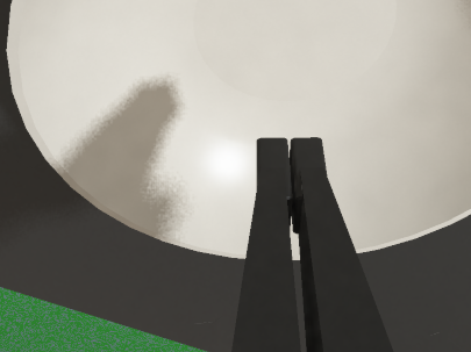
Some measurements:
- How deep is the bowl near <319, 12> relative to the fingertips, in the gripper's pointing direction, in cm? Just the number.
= 6.8
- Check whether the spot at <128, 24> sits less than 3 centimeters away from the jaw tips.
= Nope
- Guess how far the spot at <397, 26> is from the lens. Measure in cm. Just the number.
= 18.9
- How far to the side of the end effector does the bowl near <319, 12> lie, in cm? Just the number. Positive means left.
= -1.5
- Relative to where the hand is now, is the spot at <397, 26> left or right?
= right
